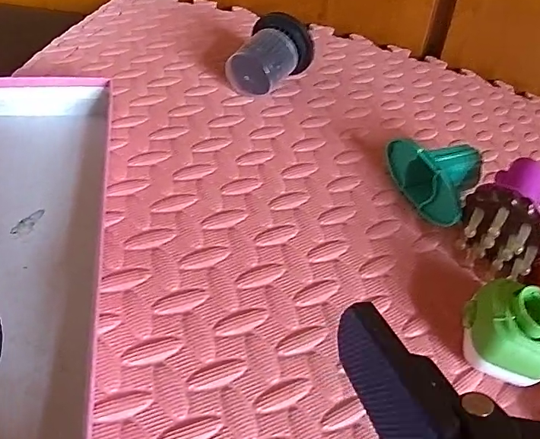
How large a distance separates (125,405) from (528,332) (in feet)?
0.650

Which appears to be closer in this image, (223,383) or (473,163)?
(223,383)

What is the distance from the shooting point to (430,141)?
377mm

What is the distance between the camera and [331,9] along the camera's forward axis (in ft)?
1.609

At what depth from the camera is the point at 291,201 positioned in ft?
0.977

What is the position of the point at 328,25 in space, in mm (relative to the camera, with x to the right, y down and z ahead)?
(75, -219, 505)

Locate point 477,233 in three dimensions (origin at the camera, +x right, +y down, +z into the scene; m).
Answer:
(0.130, 0.011, 0.273)

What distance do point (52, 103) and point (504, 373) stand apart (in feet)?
1.097

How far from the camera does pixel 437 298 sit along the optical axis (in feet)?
0.871

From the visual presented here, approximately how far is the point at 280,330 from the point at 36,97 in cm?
22.7

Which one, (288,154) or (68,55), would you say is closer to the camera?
(288,154)

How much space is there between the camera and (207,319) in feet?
0.744

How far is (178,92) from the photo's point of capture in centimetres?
35.8

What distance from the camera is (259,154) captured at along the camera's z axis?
0.324m

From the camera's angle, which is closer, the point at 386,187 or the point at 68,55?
the point at 386,187

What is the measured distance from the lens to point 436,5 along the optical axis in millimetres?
465

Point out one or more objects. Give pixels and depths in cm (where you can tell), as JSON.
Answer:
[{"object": "purple cap", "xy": [526, 179], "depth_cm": 27.1}, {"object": "green round toy", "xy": [519, 331], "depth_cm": 21.3}, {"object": "brown spiky toy", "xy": [503, 232], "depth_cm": 25.9}, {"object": "pink foam mat", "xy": [256, 251], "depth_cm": 26.4}, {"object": "empty pink-rimmed white tray", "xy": [89, 248]}, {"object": "dark capped jar", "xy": [268, 57], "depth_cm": 34.3}]

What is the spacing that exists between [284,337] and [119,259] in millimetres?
95
